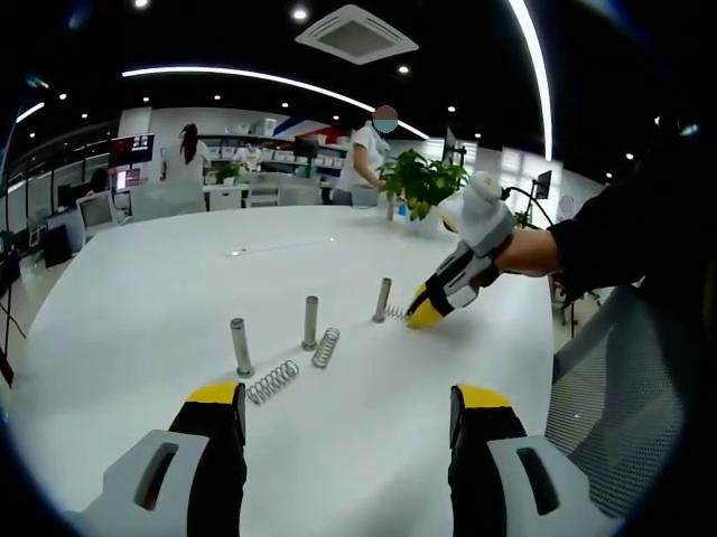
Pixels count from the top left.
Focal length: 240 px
farther one between point (539, 273) and point (393, 283) ... point (393, 283)
d_depth(point (304, 247), point (319, 463)) (cm) ... 42.8
sensor-to-point (208, 430) distance (cm) ... 6.0
estimated depth of point (329, 178) (cm) ... 587.4
point (183, 169) depth value (cm) ... 158.2
